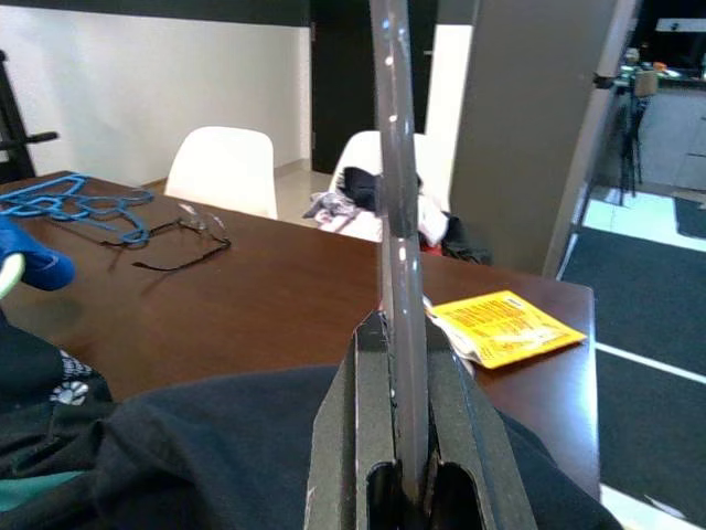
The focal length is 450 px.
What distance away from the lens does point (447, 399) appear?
0.074m

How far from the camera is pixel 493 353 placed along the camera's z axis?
1.392 feet

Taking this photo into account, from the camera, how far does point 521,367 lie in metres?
0.420

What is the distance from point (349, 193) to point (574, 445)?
813 mm

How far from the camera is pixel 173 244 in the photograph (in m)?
0.650

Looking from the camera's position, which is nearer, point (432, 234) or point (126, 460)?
point (126, 460)

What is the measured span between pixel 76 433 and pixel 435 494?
0.285 m

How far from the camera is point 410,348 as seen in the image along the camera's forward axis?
0.072m

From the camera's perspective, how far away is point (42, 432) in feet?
0.900

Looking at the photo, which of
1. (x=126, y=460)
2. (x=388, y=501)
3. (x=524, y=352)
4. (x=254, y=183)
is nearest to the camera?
(x=388, y=501)

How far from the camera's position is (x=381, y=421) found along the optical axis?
7.0cm

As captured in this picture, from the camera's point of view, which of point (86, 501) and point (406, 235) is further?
point (86, 501)

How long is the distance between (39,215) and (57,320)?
379mm

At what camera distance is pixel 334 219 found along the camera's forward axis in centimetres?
106.6

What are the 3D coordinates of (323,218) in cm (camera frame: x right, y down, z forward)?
(-7.0, -10.5, 111.2)

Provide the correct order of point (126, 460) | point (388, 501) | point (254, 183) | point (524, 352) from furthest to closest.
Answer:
1. point (254, 183)
2. point (524, 352)
3. point (126, 460)
4. point (388, 501)

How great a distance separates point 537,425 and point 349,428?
13.49 inches

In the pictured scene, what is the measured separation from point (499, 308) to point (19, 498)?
0.431m

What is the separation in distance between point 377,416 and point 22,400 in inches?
13.13

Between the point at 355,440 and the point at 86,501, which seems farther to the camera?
the point at 86,501

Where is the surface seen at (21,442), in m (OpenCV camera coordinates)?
(-0.194, 0.106, 0.264)

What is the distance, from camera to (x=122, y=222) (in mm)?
734

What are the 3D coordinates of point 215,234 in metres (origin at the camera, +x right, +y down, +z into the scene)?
(-0.207, -0.039, 0.683)
